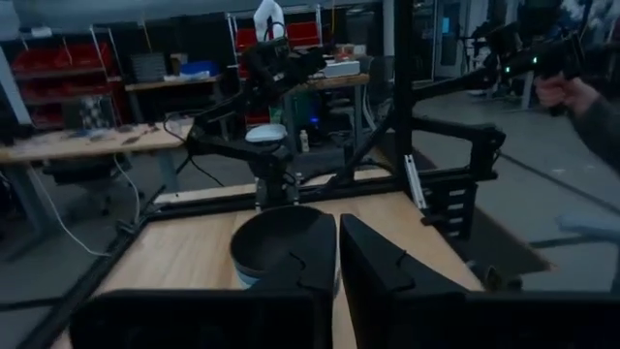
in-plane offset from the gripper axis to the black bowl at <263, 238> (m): left: 0.086 and down: 0.199
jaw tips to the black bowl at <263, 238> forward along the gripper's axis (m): 0.327
